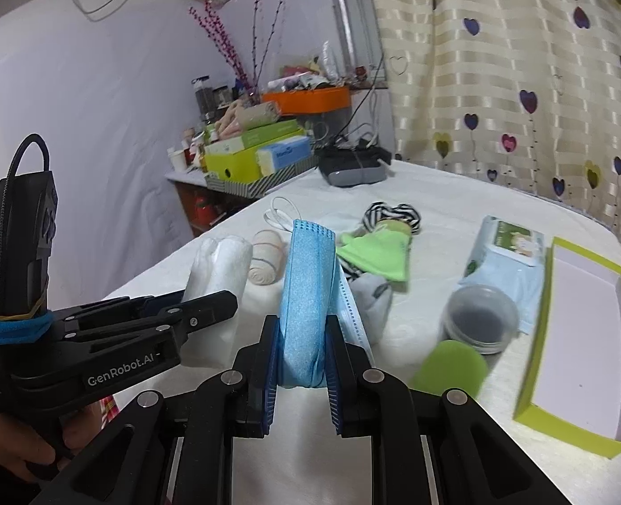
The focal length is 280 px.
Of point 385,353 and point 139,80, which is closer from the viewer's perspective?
point 385,353

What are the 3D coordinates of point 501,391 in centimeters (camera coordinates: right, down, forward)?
(17.3, 12.3, 17.9)

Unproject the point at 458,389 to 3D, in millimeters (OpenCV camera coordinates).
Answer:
(47, 42, 69)

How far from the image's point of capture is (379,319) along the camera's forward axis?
243mm

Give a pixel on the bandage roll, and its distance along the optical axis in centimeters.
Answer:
(264, 256), 33.4 centimeters

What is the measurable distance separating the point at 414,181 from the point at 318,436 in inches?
20.31

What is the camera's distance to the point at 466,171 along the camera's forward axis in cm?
65.3

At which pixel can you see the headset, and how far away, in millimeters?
(355, 167), 542 millimeters

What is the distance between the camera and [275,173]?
25.60 inches

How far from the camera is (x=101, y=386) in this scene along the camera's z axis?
7.3cm

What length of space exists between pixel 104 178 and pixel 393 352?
3.877ft

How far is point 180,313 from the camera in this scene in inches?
5.04

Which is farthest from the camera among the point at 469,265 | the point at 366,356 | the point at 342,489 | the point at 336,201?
the point at 336,201

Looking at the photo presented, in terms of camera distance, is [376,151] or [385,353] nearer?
[385,353]

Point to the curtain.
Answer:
[523, 67]

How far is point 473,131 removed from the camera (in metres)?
0.584

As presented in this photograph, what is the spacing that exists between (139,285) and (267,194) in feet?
1.216

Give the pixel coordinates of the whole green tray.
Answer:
(542, 420)

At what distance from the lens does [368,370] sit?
0.083 meters

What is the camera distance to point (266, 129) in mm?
680

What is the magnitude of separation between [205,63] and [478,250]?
4.175ft

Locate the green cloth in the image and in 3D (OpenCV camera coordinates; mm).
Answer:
(378,254), at (72, 2, 286)

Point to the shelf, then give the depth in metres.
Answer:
(187, 199), 1.152 metres
